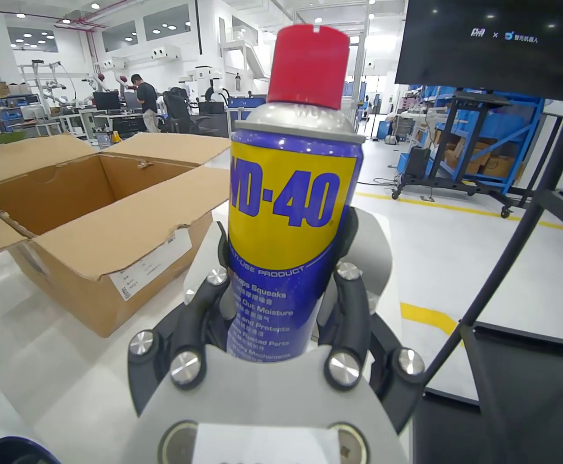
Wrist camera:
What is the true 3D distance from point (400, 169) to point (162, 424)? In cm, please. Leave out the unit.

329.1

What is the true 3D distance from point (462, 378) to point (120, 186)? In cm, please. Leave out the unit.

134.9

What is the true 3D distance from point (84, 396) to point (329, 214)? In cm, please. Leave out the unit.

31.7

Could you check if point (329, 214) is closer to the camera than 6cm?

No

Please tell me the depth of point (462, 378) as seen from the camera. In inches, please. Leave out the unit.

30.0

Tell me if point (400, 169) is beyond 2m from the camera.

Yes

